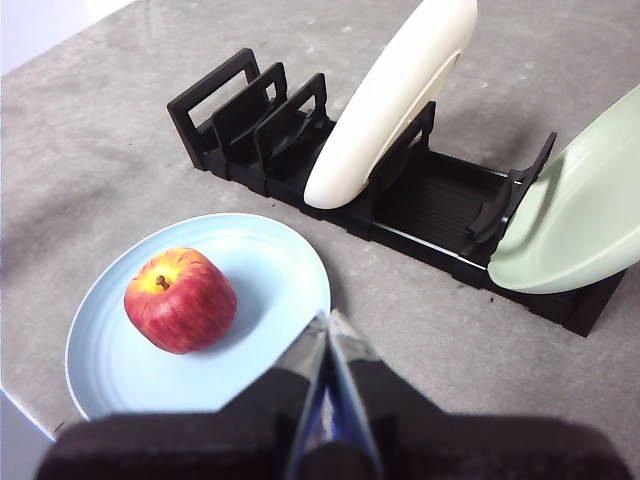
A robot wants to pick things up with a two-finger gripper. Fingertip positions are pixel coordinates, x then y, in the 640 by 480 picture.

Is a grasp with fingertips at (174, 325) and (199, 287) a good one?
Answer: No

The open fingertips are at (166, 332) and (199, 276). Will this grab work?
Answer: No

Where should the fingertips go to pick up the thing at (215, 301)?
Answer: [[125, 341], [235, 267]]

